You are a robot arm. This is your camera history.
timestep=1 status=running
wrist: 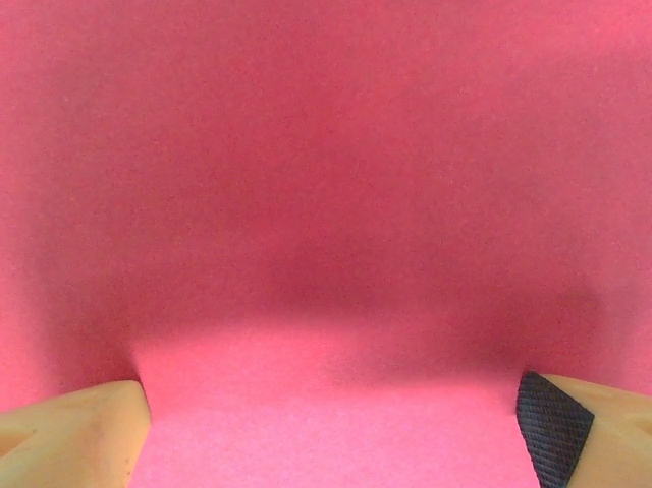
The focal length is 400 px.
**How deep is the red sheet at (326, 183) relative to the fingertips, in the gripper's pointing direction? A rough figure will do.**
6 millimetres

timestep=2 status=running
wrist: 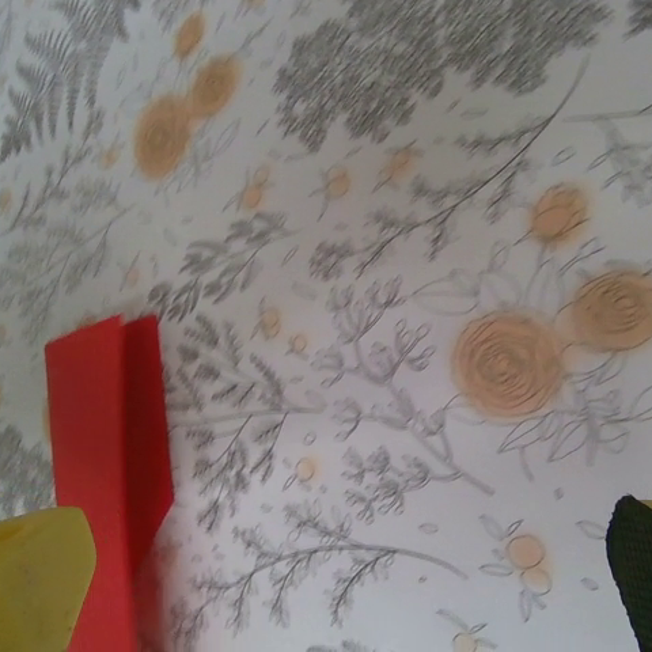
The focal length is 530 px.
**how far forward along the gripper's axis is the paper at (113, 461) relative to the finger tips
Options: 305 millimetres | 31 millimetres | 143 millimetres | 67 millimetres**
143 millimetres

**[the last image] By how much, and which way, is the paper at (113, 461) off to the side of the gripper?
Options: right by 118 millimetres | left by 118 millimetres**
left by 118 millimetres

